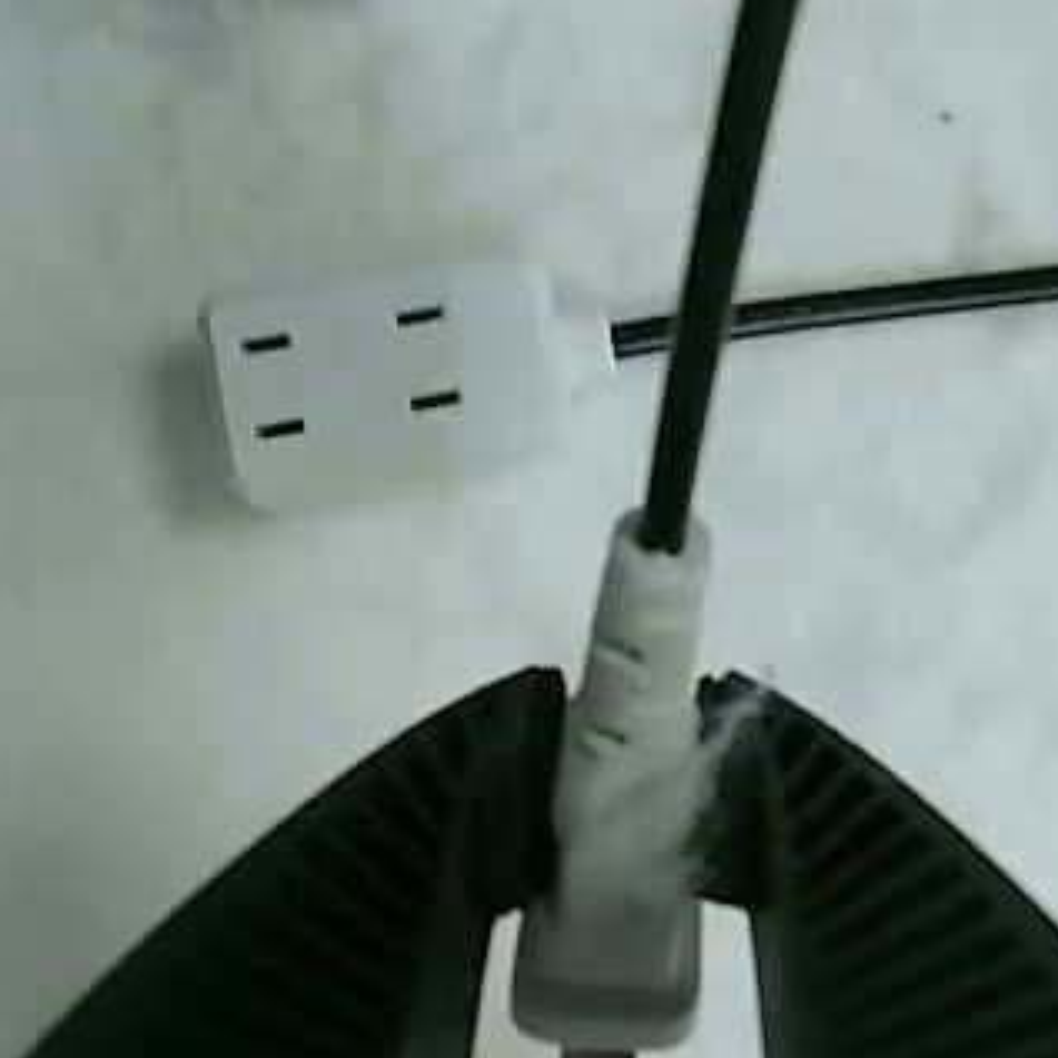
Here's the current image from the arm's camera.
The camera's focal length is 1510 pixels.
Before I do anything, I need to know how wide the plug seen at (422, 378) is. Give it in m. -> Roughly 0.032 m.
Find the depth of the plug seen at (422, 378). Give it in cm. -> Around 22.7 cm.
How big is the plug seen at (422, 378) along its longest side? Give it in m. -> Probably 0.059 m.
